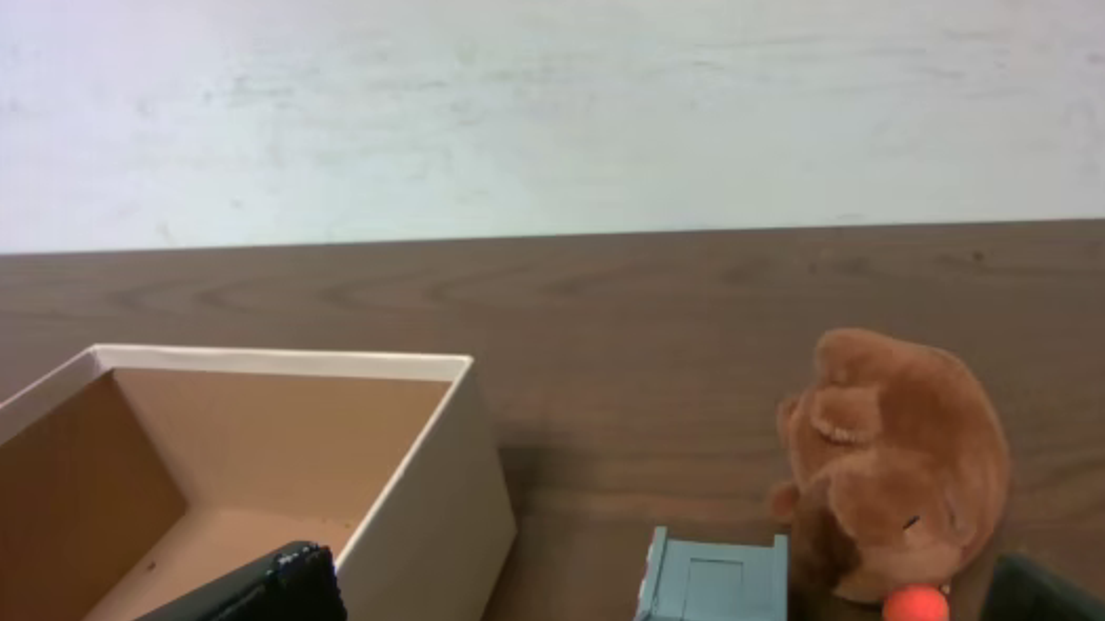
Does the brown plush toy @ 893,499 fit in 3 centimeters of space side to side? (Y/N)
N
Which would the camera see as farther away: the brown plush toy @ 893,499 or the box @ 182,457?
The box, by depth.
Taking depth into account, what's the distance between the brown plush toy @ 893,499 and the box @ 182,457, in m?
Around 0.328 meters, point to point.
